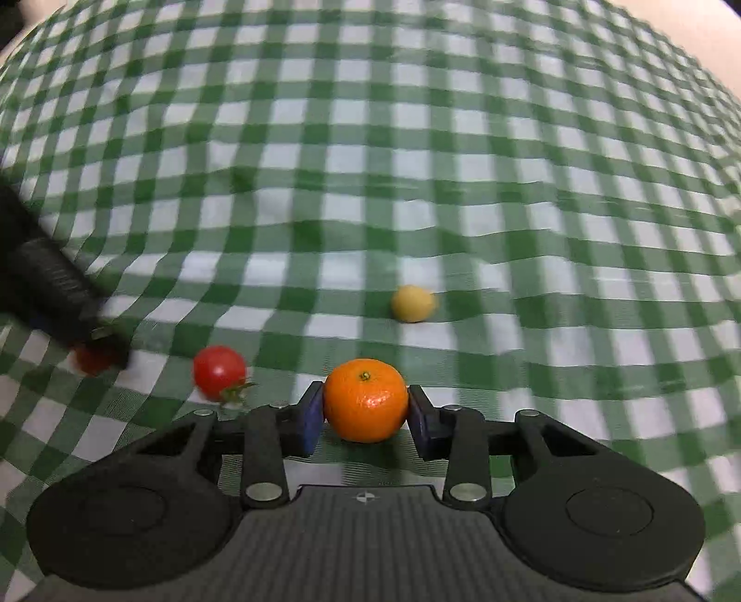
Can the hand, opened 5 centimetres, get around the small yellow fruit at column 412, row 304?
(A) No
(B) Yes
(B)

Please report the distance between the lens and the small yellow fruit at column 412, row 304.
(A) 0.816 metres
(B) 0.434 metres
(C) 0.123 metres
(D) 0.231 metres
(D)

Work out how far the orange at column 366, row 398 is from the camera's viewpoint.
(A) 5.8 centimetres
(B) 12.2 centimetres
(B)

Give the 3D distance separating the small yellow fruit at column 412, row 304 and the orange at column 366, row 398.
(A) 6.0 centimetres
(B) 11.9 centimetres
(B)

